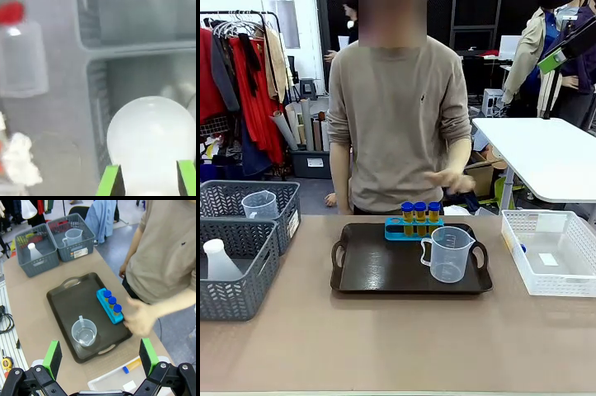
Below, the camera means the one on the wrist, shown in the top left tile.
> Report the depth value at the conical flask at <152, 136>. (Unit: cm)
19.2 cm
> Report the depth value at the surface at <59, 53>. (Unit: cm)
148.0 cm
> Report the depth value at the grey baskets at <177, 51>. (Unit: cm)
38.5 cm
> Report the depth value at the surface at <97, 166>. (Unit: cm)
44.6 cm
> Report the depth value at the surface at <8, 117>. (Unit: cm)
161.4 cm
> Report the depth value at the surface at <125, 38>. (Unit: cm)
51.5 cm
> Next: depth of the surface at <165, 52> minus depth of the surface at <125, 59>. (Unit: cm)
-13.6 cm
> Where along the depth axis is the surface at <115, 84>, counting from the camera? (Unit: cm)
53.7 cm
